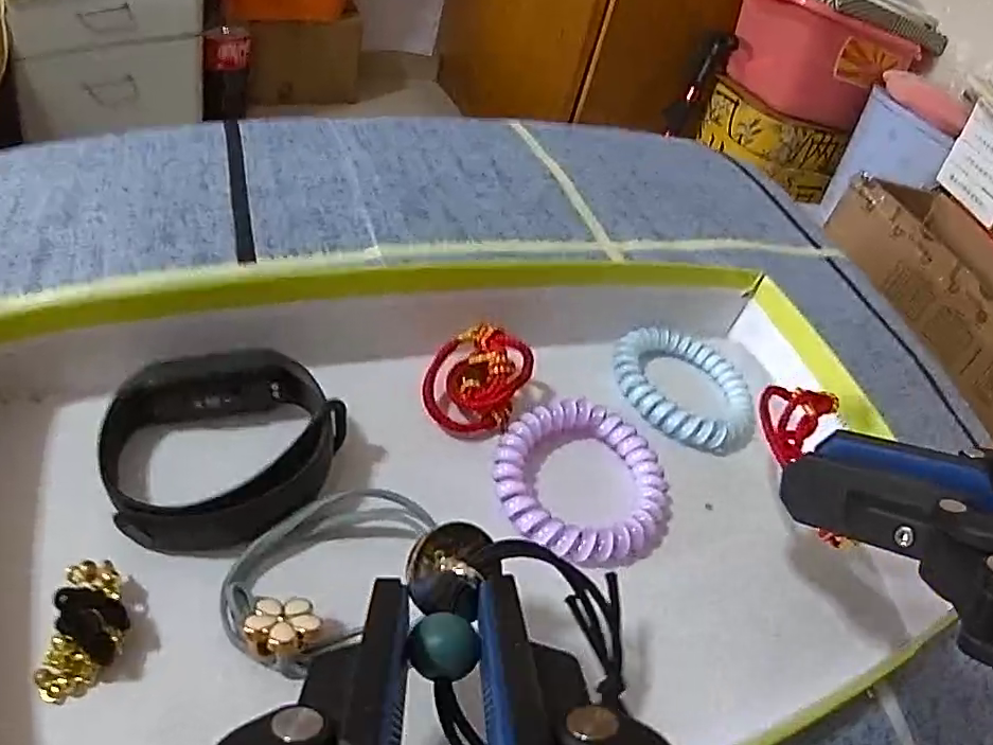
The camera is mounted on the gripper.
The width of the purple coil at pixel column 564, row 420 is 5.3 centimetres.
